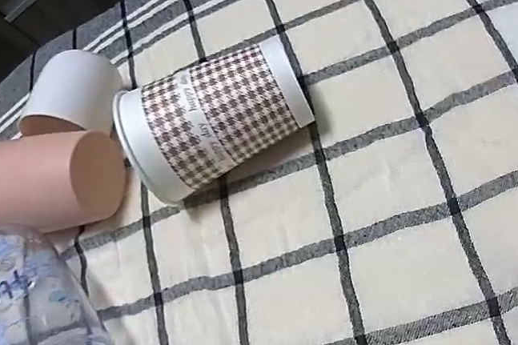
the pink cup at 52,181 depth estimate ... 28.5 cm.
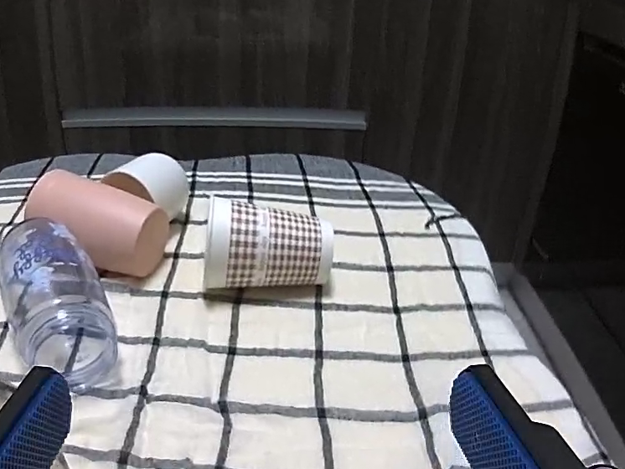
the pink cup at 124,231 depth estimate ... 37.2 cm.
